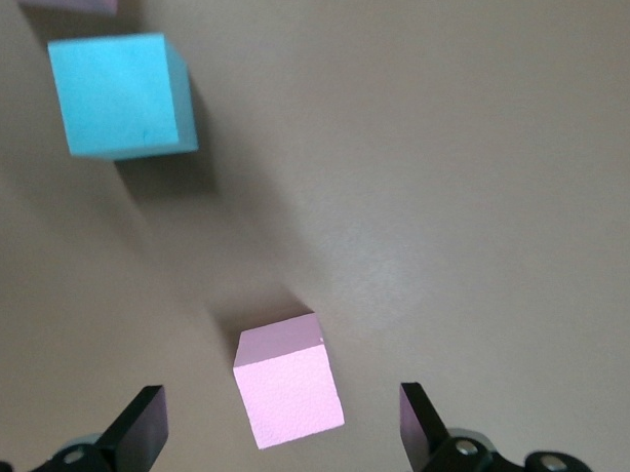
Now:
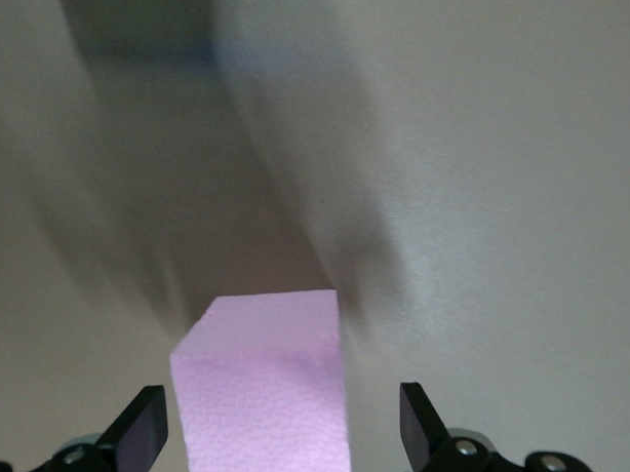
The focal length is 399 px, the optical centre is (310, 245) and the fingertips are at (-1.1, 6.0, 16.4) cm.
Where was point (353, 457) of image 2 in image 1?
[343, 405]
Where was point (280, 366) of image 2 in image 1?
[294, 362]
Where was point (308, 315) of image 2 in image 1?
[302, 332]
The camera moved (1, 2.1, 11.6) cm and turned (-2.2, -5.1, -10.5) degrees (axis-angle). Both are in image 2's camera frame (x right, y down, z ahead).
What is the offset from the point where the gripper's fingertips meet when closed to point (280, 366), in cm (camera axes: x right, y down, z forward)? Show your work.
Match in image 1: (294, 362)
Lens distortion: small
Without the rotation = (294, 362) rotated by (2.2, 5.1, 10.5) degrees = (310, 344)
Parallax in x = 310 - 280 = 30 px
Pixels from centre = 310 - 310 = 0 px
Depth = (focal length * move right - pixels from centre * move ahead) / parallax = (399 * 1 - 0 * 11.6) / 30 = (399 - 0) / 30 = 399 / 30 = 13.3 cm
Right of the camera = (x - centre x) * depth / focal length = (280 - 310) * 13.3 / 399 = -1.0 cm
Down from the camera = (y - centre y) * depth / focal length = (366 - 245) * 13.3 / 399 = 4.0 cm
Offset = (right, down, depth) - fingertips = (-1.0, 4.0, 13.3) - (-1.1, 6.0, 16.4) = (0.1, -2.0, -3.1) cm
Between the fingers? no
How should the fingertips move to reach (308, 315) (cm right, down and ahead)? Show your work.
Match in image 1: (302, 332)
Lens distortion: small
Without the rotation = (302, 332) rotated by (2.2, 5.1, 10.5) degrees = (323, 317)
Parallax in x = 323 - 308 = 15 px
Pixels from centre = 323 - 310 = 13 px
Depth = (focal length * move right - pixels from centre * move ahead) / parallax = (399 * 1 - 13 * 11.6) / 15 = (399 - 150.8) / 15 = 248.2 / 15 = 16.5 cm
Right of the camera = (x - centre x) * depth / focal length = (308 - 310) * 16.5 / 399 = -0.1 cm
Down from the camera = (y - centre y) * depth / focal length = (315 - 245) * 16.5 / 399 = 2.9 cm
Offset = (right, down, depth) - fingertips = (-0.1, 2.9, 16.5) - (-1.1, 6.0, 16.4) = (1.0, -3.1, 0.1) cm
Between the fingers? no
